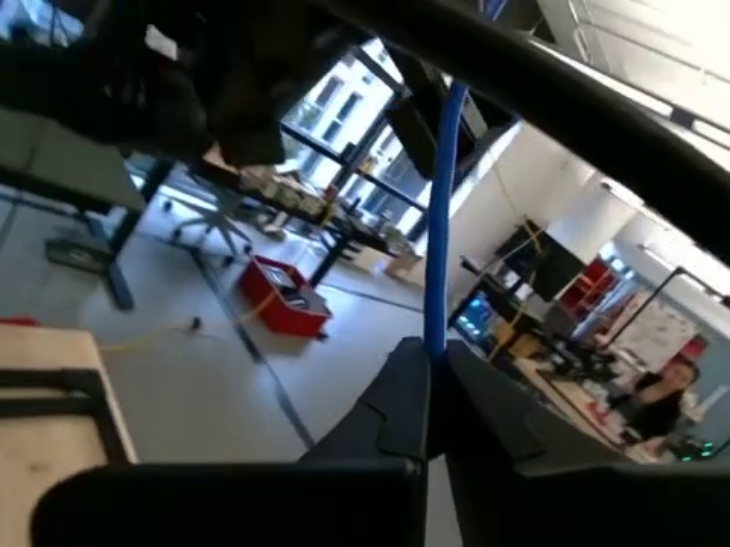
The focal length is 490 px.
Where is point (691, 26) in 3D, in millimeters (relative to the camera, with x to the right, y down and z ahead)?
(2211, -1676, 3208)

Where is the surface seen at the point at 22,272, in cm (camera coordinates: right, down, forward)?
(-145.7, -0.3, 213.8)

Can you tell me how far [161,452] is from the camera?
71.83 inches

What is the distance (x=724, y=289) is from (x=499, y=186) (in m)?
1.977

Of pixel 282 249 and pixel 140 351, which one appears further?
pixel 282 249

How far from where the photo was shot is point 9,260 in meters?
2.153

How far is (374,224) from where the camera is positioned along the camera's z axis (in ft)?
11.110

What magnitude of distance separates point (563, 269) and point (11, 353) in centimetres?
335.7

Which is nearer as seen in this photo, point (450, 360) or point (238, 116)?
point (450, 360)

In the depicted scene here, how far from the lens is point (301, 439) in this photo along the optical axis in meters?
2.361

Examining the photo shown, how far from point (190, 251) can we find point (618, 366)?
2990 mm

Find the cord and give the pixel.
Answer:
[440,213]

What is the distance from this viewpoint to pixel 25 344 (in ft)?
2.581

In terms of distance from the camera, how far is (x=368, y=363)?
11.559 ft

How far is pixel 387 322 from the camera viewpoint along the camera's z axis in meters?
4.427

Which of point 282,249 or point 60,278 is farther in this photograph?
point 282,249

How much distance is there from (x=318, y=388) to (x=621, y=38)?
3560mm

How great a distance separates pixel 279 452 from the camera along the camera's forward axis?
219.7 centimetres
